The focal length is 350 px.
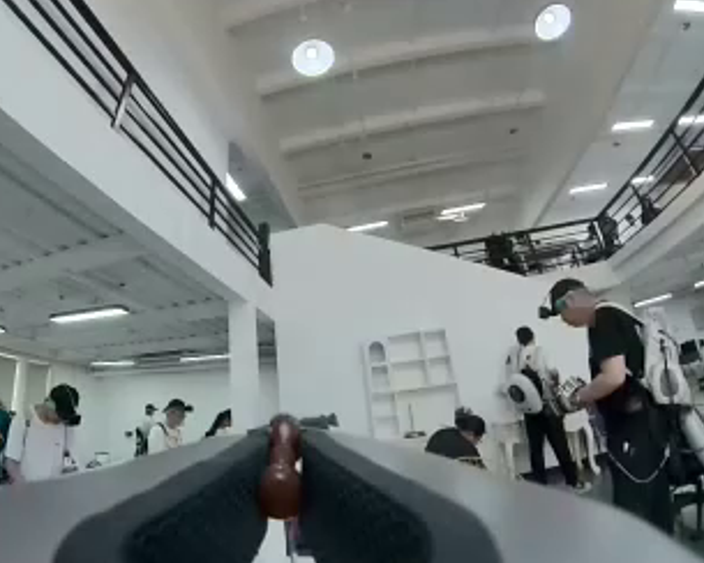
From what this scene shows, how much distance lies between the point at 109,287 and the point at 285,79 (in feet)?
15.190

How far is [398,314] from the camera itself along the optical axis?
454.9 cm

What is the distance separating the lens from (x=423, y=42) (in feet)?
17.796

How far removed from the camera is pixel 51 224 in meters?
2.229

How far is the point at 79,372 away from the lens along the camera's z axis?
20.593 ft

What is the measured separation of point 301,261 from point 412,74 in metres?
4.256

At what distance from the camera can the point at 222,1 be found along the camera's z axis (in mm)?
4006

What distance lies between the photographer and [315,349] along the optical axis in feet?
14.845

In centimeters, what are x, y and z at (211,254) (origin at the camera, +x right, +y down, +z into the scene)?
(-134.9, -25.1, 315.5)

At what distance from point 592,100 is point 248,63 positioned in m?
6.548

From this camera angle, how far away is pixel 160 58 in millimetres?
3020

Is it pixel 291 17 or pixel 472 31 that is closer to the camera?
pixel 291 17

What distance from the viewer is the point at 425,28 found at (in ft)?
17.082

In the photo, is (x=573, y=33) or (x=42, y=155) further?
(x=573, y=33)

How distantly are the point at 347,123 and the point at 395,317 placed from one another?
4.564 m

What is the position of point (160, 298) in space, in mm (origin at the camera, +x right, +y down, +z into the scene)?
(-2516, 256, 4153)

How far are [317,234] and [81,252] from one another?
3.262m

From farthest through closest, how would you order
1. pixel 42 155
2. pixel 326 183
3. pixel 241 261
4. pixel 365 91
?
pixel 326 183 → pixel 365 91 → pixel 241 261 → pixel 42 155

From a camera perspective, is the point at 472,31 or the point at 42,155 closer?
the point at 42,155

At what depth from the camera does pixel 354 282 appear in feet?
15.698

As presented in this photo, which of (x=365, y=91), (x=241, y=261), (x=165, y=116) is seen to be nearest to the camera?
(x=165, y=116)

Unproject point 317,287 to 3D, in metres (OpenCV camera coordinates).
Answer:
(-0.476, 0.084, 4.840)

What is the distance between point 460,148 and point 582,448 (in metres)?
6.700
